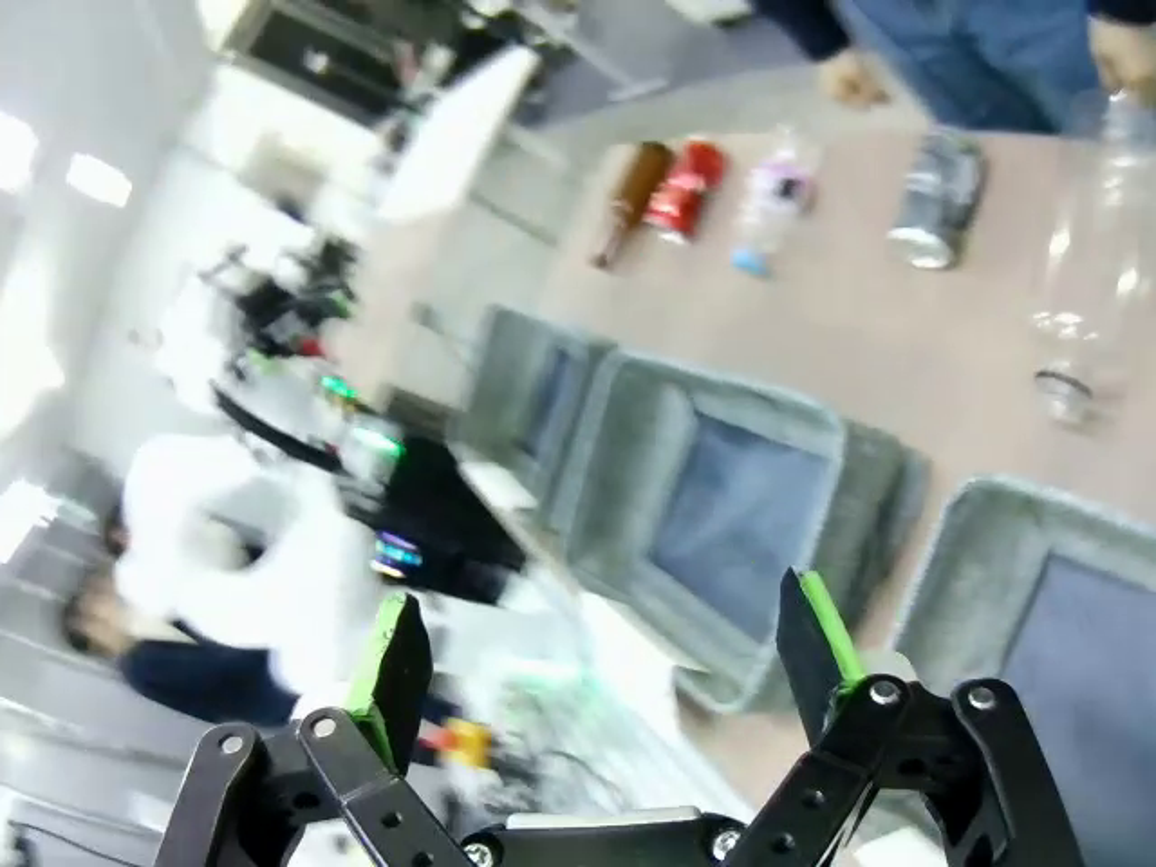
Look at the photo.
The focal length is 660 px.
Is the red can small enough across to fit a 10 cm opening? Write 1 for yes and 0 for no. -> 1
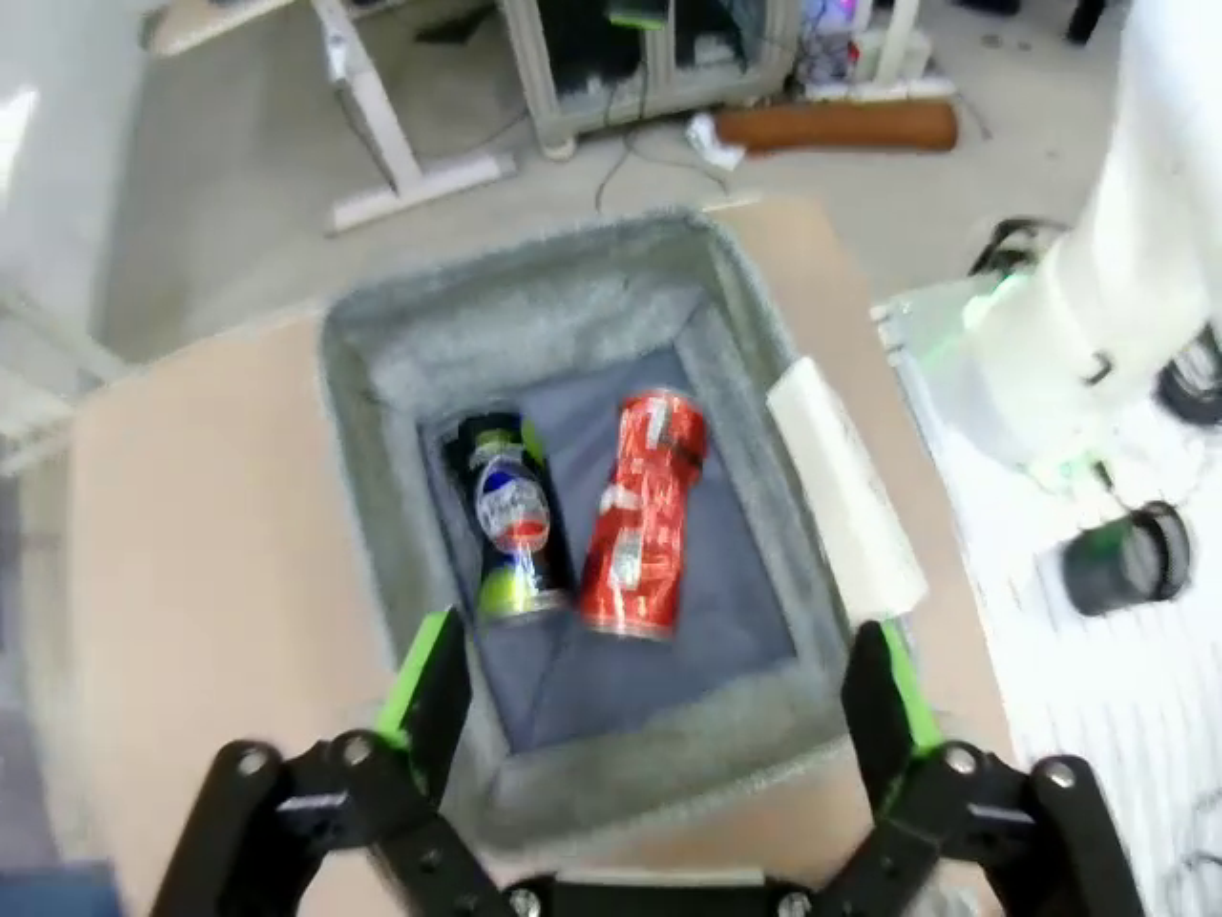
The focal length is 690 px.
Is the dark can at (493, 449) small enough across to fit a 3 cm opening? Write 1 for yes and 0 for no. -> 0
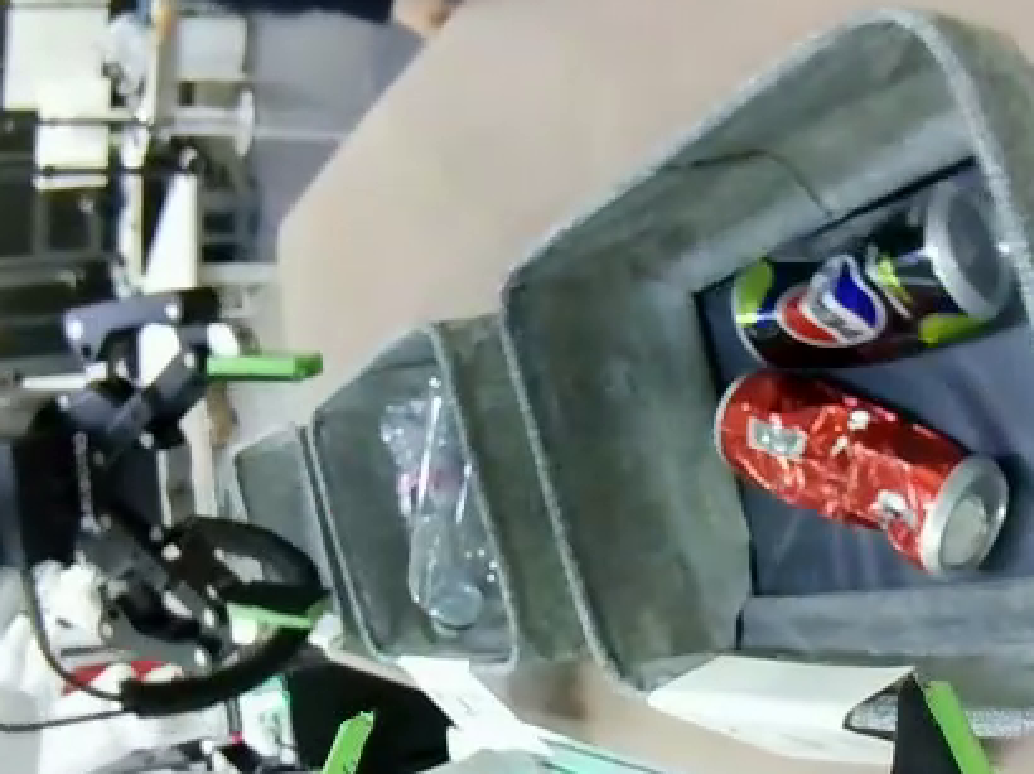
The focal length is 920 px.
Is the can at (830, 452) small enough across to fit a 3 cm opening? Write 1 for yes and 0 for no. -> 0
